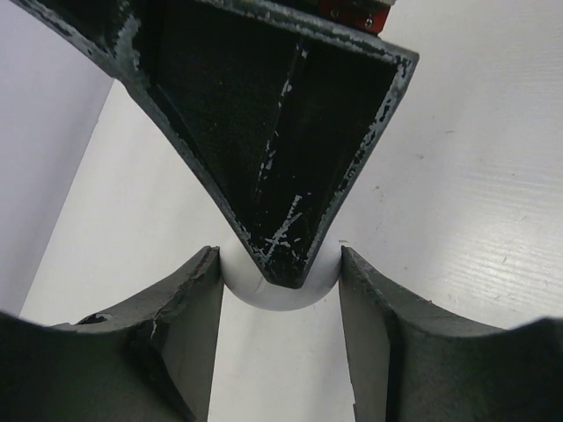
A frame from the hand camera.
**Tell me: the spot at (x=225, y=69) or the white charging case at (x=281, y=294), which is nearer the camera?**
The spot at (x=225, y=69), by the look of it.

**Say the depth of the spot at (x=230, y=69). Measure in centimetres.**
Roughly 7.9 centimetres.

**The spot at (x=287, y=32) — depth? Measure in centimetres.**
I'd estimate 7.2 centimetres.

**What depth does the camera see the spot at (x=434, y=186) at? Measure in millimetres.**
I'd say 273 millimetres.

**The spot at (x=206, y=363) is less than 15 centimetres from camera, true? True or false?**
True.

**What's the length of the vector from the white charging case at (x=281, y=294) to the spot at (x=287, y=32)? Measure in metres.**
They're about 0.091 metres apart.

